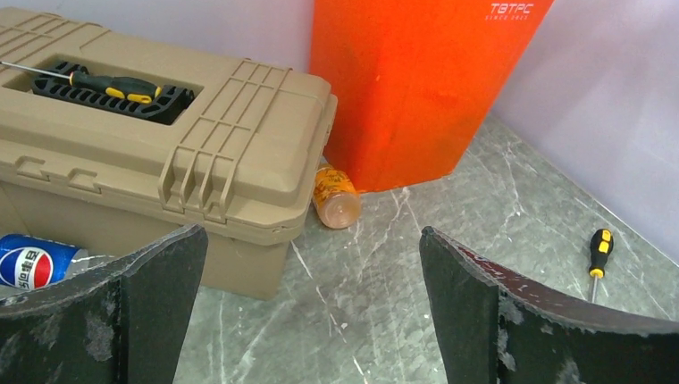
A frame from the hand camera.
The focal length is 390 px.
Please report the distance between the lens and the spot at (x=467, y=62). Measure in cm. 52.3 cm
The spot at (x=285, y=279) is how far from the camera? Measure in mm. 510 mm
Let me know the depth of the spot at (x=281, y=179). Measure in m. 0.334 m
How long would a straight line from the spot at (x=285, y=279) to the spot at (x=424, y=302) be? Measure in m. 0.190 m
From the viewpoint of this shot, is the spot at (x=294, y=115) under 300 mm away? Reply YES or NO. NO
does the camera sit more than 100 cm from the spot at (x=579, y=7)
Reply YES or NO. NO
